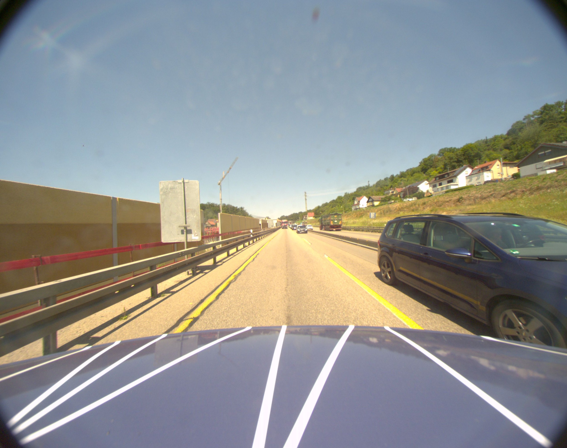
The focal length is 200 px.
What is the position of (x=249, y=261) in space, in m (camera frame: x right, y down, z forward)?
(-1.66, 1.65, 9.24)

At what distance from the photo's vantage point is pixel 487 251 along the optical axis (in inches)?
126

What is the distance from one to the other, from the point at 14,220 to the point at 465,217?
43.1 meters

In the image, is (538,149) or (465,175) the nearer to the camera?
(538,149)

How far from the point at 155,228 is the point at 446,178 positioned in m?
101

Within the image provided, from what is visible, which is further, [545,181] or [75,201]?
[545,181]

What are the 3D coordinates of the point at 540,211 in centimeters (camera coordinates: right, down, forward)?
(2991, -173, 2326)

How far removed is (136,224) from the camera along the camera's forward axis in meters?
10.6

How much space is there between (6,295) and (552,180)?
203 feet

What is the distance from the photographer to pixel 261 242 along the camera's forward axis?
18.7 metres

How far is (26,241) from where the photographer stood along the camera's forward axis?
240 inches

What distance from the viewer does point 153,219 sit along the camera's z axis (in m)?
11.9

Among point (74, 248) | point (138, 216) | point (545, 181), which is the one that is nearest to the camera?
point (74, 248)

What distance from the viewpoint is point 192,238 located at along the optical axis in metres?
6.55

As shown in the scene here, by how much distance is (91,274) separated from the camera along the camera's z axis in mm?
8014

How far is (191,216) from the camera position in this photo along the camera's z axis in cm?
656

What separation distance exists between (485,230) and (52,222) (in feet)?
39.7

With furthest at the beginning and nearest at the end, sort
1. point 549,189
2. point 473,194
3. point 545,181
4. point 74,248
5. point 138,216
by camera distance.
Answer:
1. point 473,194
2. point 545,181
3. point 549,189
4. point 138,216
5. point 74,248

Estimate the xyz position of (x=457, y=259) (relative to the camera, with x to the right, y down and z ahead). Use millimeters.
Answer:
(2570, 500, 2960)

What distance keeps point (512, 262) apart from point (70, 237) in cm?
1196

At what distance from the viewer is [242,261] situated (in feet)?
30.7

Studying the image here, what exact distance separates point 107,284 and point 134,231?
339 inches

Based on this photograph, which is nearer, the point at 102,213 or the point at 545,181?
the point at 102,213
